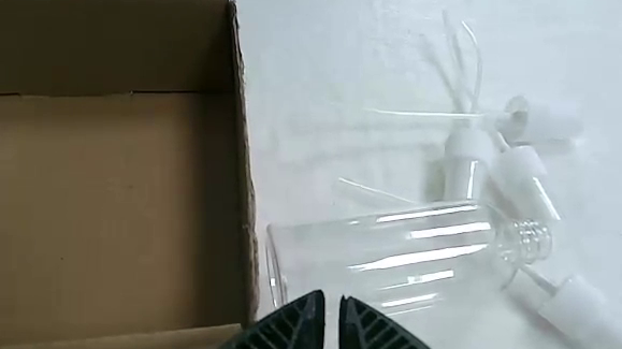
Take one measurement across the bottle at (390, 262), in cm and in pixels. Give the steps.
True size ≈ 13.0 cm
Edges: (269, 277), (551, 244)
Size in pixels = sqrt((551 - 269)^2 + (277 - 244)^2) = 284 px
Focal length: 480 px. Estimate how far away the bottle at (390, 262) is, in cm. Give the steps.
Depth = focal length * true size / size in pixels = 480 * 13.0 / 284 = 22.0 cm
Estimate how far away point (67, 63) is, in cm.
21.4
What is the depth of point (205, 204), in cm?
21.4
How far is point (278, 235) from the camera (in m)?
0.21
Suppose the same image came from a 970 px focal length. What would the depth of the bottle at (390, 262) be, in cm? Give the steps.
Depth = focal length * true size / size in pixels = 970 * 13.0 / 284 = 44.4 cm
